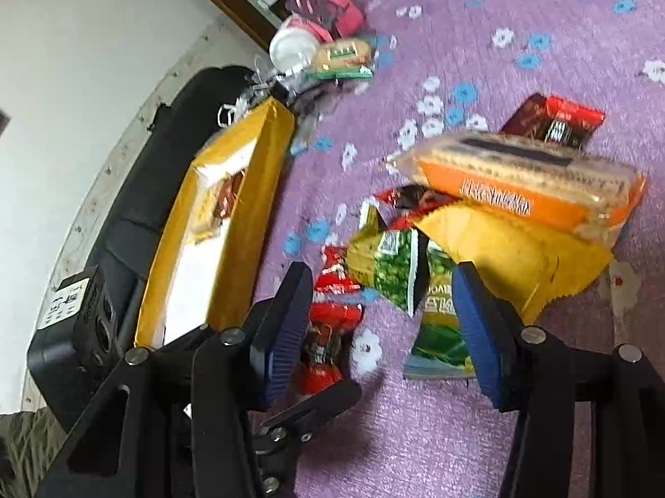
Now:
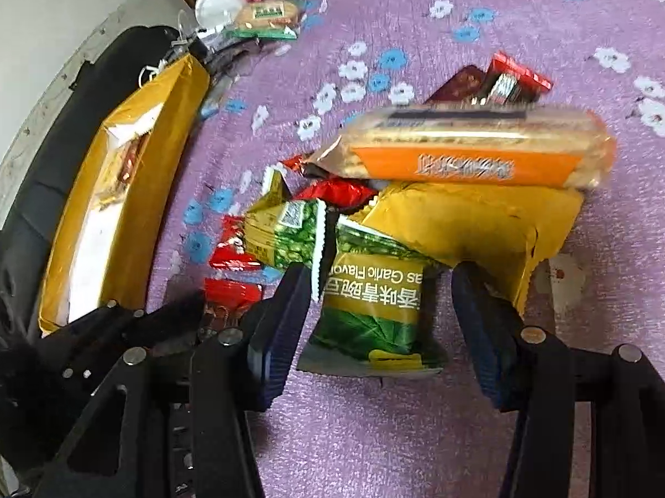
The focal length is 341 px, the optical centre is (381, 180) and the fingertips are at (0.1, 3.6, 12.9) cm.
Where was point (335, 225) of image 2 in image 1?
[426, 249]
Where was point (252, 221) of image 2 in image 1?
[353, 250]
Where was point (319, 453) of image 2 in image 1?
[409, 447]
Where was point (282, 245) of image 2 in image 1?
[381, 269]
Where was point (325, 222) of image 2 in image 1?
[418, 247]
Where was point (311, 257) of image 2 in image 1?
[407, 278]
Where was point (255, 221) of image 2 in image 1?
[356, 250]
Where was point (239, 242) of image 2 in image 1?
[340, 269]
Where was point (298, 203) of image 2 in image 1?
[394, 232]
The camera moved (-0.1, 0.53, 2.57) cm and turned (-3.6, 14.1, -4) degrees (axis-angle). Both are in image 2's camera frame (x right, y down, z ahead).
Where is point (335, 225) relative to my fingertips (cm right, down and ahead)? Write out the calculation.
In image 1: (426, 249)
Lens distortion: small
Without the rotation = (426, 249) rotated by (3.6, -14.1, 4) degrees = (338, 227)
Disparity in x = 338 - 335 = 3 px, too small to triangulate
Depth: about 14.7 cm
Right of the camera = (x - centre x) * depth / focal length = (335 - 381) * 14.7 / 341 = -2.0 cm
Down from the camera = (y - centre y) * depth / focal length = (225 - 180) * 14.7 / 341 = 1.9 cm
Offset = (right, down, depth) - fingertips = (-2.0, 1.9, 14.7) - (0.1, 3.6, 12.9) = (-2.1, -1.7, 1.8) cm
Between the fingers? no
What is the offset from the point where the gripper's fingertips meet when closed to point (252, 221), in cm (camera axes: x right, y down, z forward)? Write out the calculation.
In image 1: (353, 250)
Lens distortion: small
Without the rotation = (353, 250) rotated by (3.6, -14.1, 4) degrees = (261, 226)
Disparity in x = 261 - 252 = 9 px, too small to triangulate
Depth: about 15.5 cm
Right of the camera: about -6.2 cm
Down from the camera: about 2.0 cm
Offset = (right, down, depth) - fingertips = (-6.2, 2.0, 15.5) - (0.1, 3.6, 12.9) = (-6.3, -1.6, 2.6) cm
Between the fingers? no
